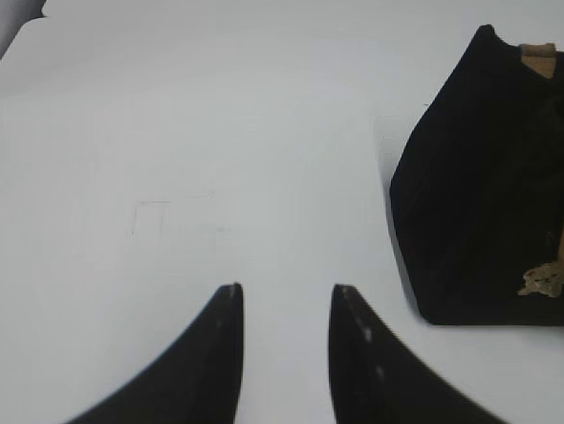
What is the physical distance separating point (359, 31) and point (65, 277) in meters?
0.523

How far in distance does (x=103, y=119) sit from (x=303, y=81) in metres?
0.253

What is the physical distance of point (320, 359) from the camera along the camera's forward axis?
378 mm

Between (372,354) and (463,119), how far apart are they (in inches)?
12.63

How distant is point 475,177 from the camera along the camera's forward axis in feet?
1.112

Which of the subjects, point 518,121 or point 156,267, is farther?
point 156,267

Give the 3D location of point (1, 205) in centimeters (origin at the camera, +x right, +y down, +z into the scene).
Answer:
(-27.9, -0.7, 46.9)

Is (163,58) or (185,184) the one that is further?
(163,58)

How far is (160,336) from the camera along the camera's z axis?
0.388 metres

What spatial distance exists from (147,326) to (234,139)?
0.236 m

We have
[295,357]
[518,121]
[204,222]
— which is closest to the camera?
[518,121]

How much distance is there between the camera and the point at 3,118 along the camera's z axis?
55.2 cm

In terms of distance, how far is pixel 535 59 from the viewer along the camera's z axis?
0.347 meters

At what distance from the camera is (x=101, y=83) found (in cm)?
59.8

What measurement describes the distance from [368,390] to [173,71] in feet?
1.971

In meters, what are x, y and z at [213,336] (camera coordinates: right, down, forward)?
(-0.013, 0.023, 0.090)

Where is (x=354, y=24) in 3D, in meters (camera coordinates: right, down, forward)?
(0.109, -0.283, 0.702)

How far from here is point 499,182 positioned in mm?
314

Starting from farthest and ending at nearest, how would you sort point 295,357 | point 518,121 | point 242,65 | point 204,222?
point 242,65 > point 204,222 > point 295,357 > point 518,121

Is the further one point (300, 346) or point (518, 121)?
point (300, 346)

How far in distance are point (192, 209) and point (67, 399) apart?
0.195 m

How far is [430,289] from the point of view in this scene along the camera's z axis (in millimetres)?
384

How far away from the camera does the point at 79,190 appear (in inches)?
19.03
